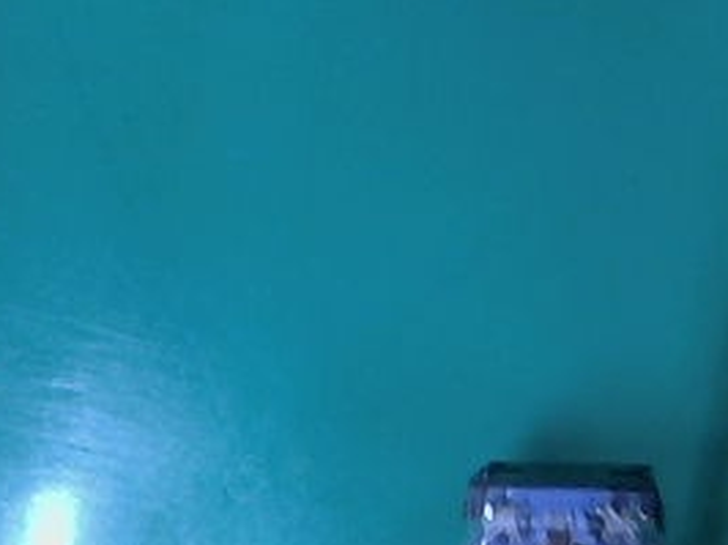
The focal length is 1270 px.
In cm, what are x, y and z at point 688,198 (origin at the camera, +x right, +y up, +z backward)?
(6.6, 1.5, -25.9)

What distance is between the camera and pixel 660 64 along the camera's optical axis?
0.26m

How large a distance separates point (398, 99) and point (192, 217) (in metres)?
0.05

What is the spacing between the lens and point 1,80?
27.8 centimetres

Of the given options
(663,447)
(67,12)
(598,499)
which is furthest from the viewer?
(67,12)

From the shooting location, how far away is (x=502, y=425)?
26.0cm

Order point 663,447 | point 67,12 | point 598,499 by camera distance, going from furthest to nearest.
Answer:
1. point 67,12
2. point 663,447
3. point 598,499

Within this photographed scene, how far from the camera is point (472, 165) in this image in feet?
0.87

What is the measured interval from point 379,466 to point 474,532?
4.0cm

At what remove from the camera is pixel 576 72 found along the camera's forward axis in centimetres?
26.4

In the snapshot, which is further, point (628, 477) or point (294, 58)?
point (294, 58)

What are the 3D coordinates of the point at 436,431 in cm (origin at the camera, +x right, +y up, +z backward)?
(1.5, -3.3, -26.1)

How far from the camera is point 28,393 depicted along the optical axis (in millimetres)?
272

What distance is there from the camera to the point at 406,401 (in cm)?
26.2

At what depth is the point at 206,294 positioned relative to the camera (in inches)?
10.60

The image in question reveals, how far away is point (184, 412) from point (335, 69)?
0.254ft

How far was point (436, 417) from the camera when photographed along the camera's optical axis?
0.26 m

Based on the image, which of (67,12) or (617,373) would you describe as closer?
(617,373)

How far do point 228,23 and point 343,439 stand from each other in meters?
0.09

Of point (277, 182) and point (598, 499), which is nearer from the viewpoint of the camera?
point (598, 499)

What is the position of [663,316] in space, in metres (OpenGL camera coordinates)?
(0.061, -0.009, -0.257)

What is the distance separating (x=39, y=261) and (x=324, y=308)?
60 millimetres

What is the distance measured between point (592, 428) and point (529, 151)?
58mm
